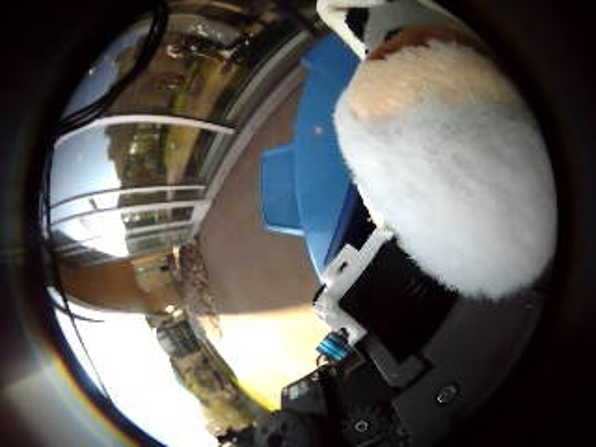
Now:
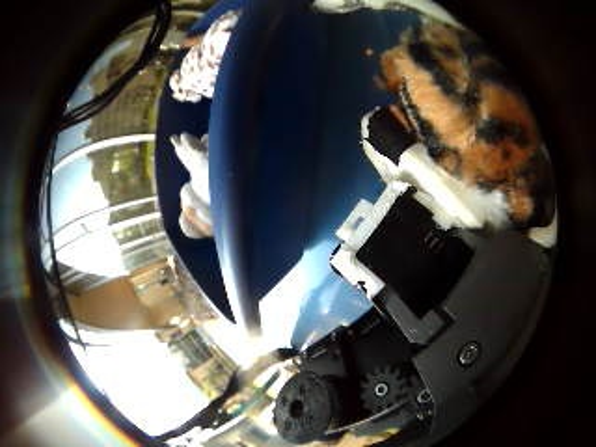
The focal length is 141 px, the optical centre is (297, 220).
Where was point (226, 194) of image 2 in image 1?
moved
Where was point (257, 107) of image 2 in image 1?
moved
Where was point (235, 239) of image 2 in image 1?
moved
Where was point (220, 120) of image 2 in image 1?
moved
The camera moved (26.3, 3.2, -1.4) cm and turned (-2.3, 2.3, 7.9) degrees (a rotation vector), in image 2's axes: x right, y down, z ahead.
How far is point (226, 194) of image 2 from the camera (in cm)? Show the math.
Same point in image 1: it moved, so can't triangulate
Estimated depth ≈ 3.8 cm
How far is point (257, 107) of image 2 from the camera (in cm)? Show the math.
Same point in image 1: it moved, so can't triangulate
Estimated depth ≈ 3.4 cm
